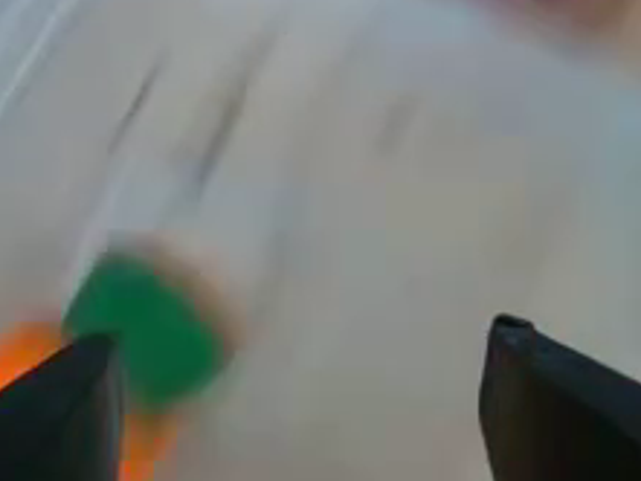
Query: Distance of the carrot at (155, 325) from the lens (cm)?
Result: Approximately 16.4 centimeters.
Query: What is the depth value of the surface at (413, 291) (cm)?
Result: I'd say 21.6 centimeters.
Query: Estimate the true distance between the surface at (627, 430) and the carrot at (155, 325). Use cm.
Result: I get 10.0 centimeters.
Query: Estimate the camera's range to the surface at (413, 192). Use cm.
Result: Roughly 22.2 centimeters.
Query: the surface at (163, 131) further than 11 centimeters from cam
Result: Yes.
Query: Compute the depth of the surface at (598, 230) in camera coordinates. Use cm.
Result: The camera is 22.9 centimeters from the surface at (598, 230).
